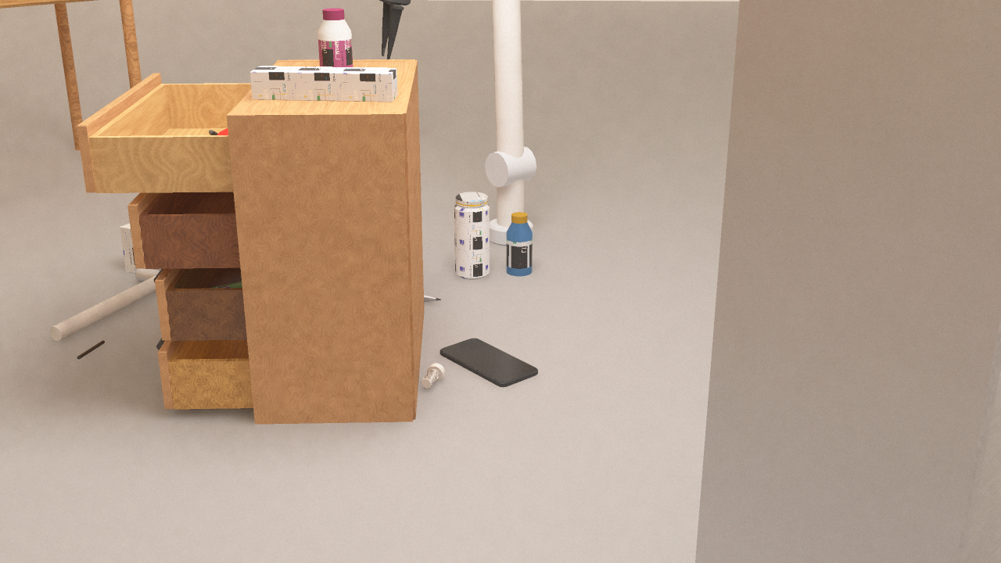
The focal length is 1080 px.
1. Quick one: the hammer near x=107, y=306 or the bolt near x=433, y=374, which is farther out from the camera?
Looking at the bolt near x=433, y=374 and the hammer near x=107, y=306, the one further back is the hammer.
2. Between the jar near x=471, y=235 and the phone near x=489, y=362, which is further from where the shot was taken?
Given the phone near x=489, y=362 and the jar near x=471, y=235, the farther one from the lens is the jar.
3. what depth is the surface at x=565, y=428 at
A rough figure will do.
The distance between the lens and the surface at x=565, y=428 is 1.5 m.
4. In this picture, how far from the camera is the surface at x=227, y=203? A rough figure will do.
The surface at x=227, y=203 has a depth from the camera of 1.7 m.
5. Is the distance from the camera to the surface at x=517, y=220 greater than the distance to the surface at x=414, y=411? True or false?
True
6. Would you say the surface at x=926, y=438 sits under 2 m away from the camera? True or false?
True
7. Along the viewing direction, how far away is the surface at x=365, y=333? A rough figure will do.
The surface at x=365, y=333 is at a depth of 1.4 m.
